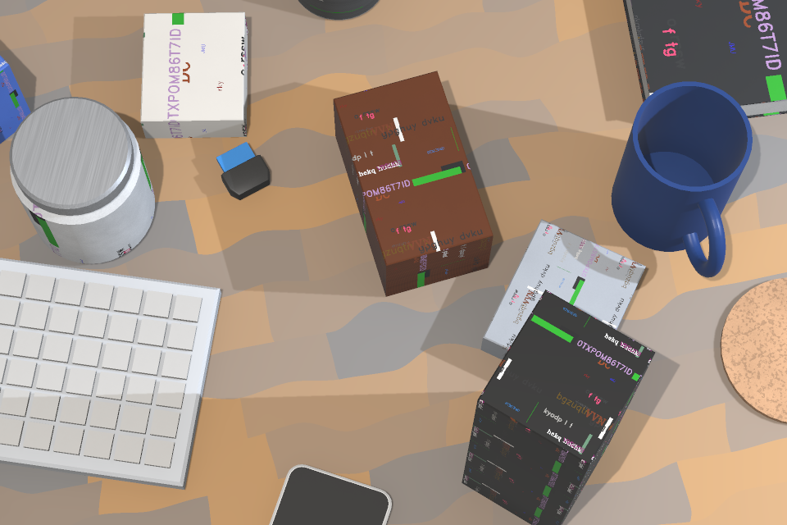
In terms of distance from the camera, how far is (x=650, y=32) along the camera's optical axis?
1173 mm

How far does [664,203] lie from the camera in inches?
42.29

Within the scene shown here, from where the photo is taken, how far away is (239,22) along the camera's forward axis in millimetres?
1168

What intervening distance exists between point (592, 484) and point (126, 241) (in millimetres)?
332

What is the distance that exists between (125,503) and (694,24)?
48.8 cm

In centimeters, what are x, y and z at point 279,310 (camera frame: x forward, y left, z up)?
(113.2, 7.4, -3.1)

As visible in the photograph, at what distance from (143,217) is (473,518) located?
0.928 feet

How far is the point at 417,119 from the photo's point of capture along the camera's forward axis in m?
1.110

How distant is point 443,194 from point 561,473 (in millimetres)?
226

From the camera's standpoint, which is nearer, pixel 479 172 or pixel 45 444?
pixel 45 444

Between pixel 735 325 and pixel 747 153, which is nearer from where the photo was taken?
pixel 747 153

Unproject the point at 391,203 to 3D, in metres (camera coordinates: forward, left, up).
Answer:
(1.091, 0.001, 0.037)

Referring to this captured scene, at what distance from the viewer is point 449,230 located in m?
1.085

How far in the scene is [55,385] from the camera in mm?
1097

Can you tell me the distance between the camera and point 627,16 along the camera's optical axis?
3.945ft

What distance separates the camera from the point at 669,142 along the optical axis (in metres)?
1.151

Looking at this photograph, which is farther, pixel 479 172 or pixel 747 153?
pixel 479 172
